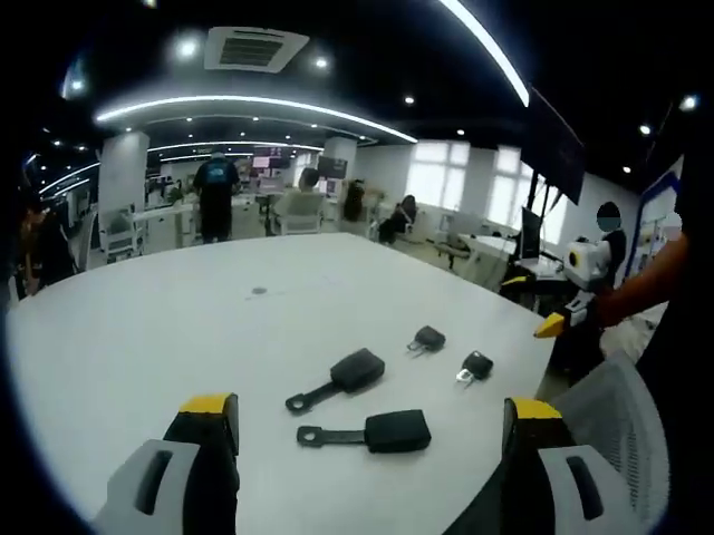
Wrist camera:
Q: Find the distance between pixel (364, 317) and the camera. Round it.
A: Roughly 51 centimeters.
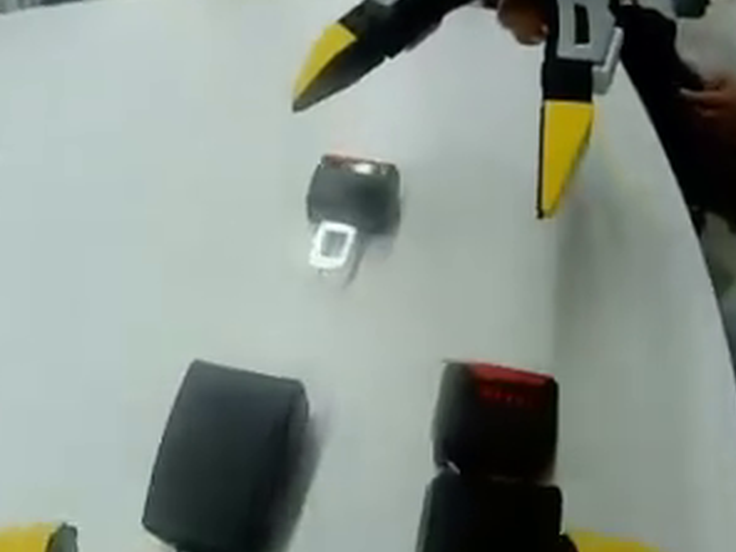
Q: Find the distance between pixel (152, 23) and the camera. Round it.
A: Roughly 60 centimeters.
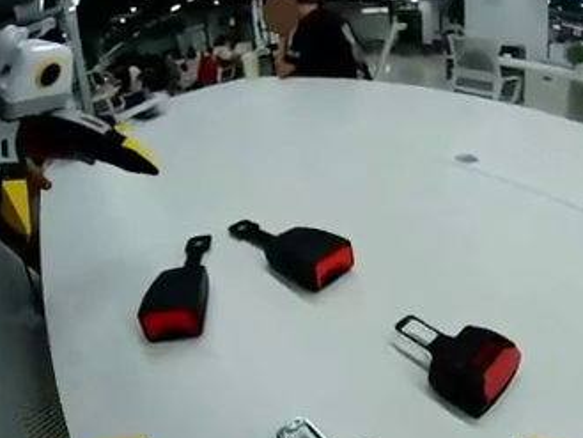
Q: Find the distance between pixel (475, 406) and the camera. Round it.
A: Roughly 18 centimeters.
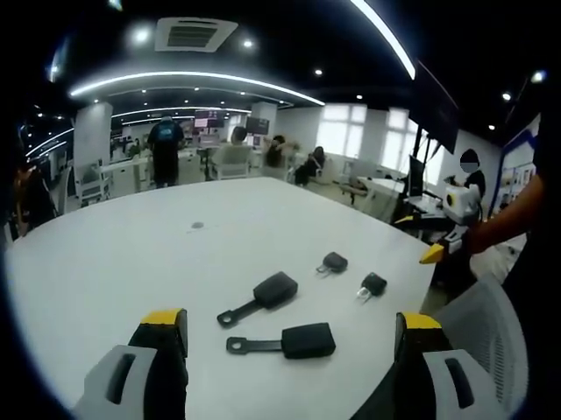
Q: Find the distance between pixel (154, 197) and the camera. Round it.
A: Roughly 71 centimeters.
